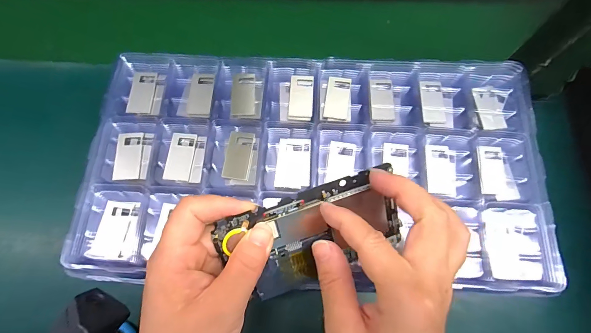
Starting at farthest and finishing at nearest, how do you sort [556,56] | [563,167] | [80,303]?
[563,167] > [556,56] > [80,303]

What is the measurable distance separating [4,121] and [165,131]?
0.827ft

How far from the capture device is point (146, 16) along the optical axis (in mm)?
541

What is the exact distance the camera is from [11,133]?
39.1 centimetres

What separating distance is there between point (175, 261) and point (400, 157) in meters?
0.201

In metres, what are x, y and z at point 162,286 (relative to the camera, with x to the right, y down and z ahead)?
(-0.073, 0.066, 0.178)

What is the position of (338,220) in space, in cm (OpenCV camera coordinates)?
(2.5, 3.2, 19.3)

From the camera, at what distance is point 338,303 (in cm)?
18.3

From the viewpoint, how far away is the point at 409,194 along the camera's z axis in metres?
0.186

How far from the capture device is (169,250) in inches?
7.16

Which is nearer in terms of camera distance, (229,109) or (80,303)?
(80,303)

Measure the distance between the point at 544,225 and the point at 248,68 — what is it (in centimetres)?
29.2

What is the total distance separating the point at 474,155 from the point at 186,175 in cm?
25.6

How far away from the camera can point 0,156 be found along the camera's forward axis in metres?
0.389

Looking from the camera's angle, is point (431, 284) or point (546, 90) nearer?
point (431, 284)

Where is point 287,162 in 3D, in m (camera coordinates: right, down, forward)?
(-0.007, -0.004, 0.285)

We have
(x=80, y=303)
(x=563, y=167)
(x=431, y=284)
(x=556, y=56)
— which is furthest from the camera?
(x=563, y=167)

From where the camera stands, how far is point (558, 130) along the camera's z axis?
40.5 centimetres

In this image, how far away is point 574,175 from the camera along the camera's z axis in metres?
0.392

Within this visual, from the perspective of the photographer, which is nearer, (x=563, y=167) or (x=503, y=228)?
(x=503, y=228)

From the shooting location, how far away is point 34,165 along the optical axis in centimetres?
41.7

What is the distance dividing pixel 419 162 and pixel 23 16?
67.3 cm

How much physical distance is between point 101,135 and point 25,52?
1.467 feet
